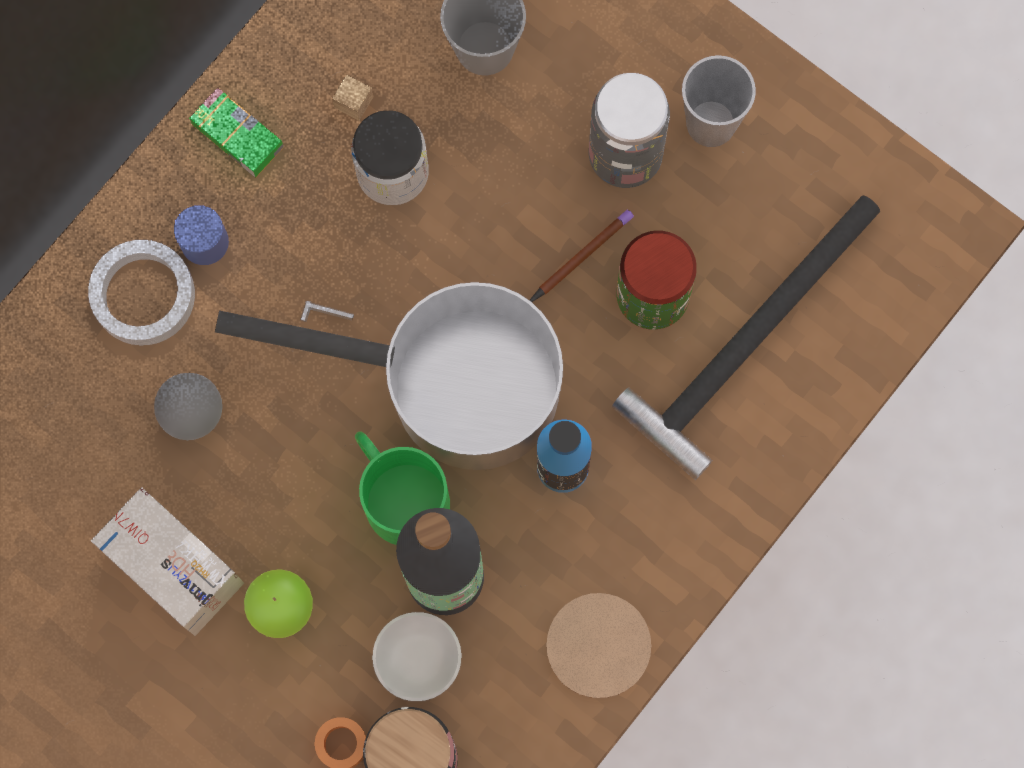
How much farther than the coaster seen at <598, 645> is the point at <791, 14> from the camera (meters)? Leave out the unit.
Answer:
0.86
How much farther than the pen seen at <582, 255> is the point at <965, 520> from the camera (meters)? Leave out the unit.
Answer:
0.63
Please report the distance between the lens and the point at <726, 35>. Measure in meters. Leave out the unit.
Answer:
2.43
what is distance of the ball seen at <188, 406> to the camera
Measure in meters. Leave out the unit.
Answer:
2.29
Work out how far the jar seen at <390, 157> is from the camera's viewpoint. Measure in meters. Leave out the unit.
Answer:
2.31
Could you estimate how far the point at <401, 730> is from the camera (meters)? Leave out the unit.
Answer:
2.16
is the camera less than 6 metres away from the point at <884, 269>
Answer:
Yep.
